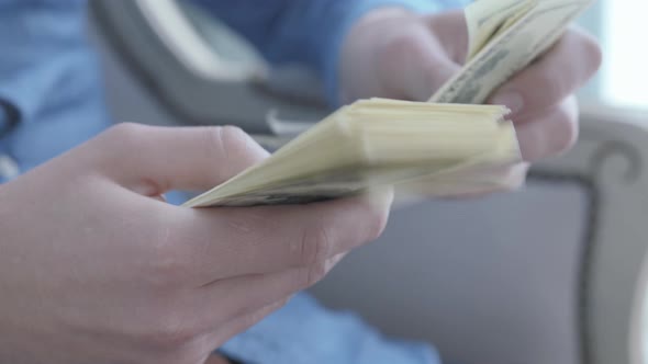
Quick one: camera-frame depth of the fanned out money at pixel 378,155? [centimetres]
Roughly 34.0 cm.

